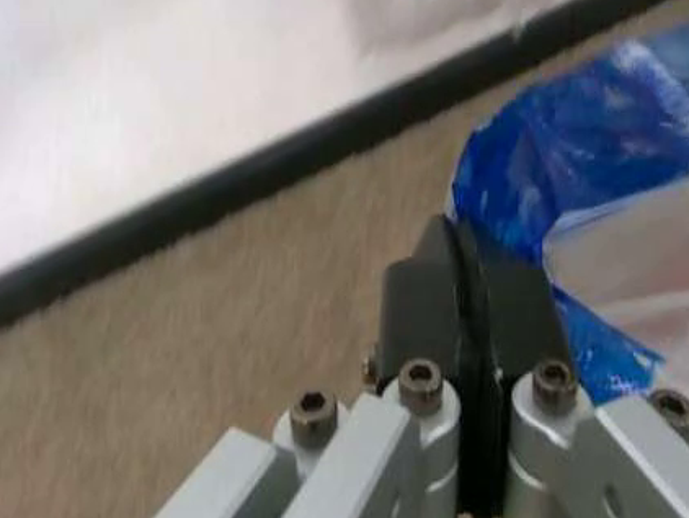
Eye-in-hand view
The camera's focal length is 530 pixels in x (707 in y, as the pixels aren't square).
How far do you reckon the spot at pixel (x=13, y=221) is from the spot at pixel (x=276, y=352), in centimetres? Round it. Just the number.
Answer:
20
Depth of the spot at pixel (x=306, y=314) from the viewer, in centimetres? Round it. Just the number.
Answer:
46
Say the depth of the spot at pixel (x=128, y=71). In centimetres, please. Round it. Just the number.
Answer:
35
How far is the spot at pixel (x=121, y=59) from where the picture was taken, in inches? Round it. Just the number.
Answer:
14
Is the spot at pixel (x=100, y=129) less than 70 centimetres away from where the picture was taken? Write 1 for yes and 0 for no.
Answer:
1
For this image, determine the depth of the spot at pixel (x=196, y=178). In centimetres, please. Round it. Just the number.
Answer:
45
